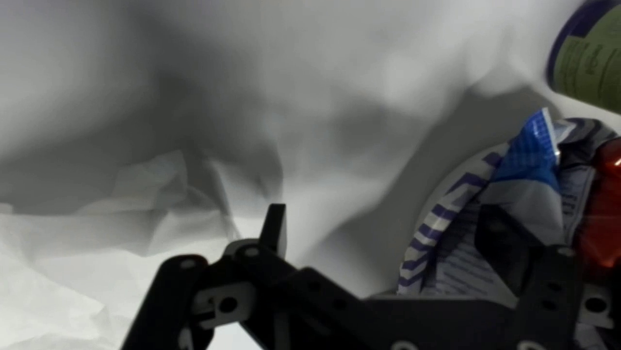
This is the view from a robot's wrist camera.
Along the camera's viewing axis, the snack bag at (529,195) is 0.144 m out.
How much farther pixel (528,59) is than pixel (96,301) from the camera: 0.029 m.
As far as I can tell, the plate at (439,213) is 0.168 m from the camera.
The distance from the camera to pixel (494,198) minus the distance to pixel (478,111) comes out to -0.037 m.
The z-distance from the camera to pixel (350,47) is 0.146 m.
